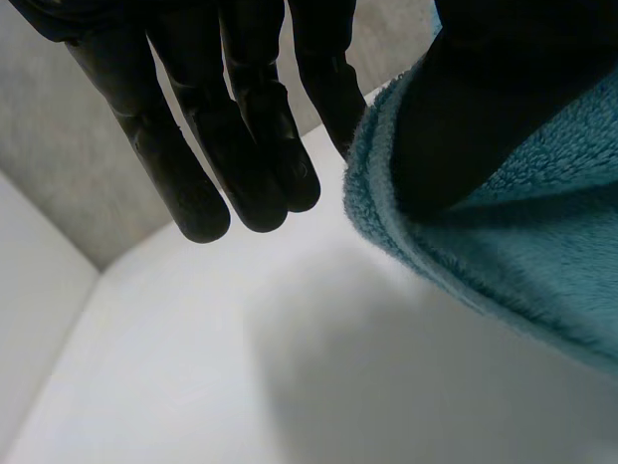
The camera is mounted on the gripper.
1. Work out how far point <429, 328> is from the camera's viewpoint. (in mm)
195 millimetres
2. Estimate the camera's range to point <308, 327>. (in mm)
245 millimetres
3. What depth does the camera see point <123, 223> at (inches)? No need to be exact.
25 inches
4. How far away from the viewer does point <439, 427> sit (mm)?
152 millimetres
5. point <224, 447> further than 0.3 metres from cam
no
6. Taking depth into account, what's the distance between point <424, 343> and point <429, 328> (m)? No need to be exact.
0.01 metres
